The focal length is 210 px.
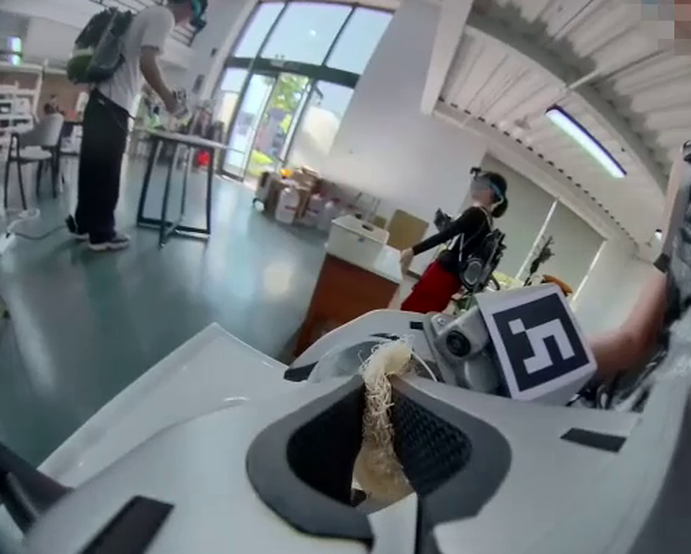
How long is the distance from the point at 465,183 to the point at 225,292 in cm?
359.1

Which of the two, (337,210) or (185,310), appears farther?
(337,210)

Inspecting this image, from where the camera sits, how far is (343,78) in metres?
2.940

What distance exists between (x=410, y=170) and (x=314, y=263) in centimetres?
232.2

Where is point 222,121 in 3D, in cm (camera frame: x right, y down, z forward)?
(-277.4, -331.7, 365.0)

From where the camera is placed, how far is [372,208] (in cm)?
306.7

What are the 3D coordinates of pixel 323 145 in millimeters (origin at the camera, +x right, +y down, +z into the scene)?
(-444, -2415, 3482)

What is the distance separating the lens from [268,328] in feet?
3.620

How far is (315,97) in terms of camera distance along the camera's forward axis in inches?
126.45

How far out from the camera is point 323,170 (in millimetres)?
3371

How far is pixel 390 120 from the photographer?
2.840 metres

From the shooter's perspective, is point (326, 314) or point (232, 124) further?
point (232, 124)

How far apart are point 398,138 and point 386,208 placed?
47.17 inches

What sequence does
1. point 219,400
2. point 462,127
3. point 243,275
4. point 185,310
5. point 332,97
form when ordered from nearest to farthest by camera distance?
point 219,400
point 185,310
point 243,275
point 462,127
point 332,97

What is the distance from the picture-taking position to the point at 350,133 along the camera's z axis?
3.066m

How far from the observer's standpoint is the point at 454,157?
111.62 inches

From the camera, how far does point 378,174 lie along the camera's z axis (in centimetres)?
320.5

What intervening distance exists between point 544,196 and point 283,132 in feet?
16.908

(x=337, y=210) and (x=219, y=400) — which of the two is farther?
(x=337, y=210)

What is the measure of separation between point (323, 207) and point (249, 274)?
1.927 meters

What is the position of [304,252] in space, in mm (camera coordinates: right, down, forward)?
(-432, -260, 2195)

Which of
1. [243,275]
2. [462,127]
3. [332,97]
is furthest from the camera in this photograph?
[332,97]

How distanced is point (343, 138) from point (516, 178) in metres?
3.168
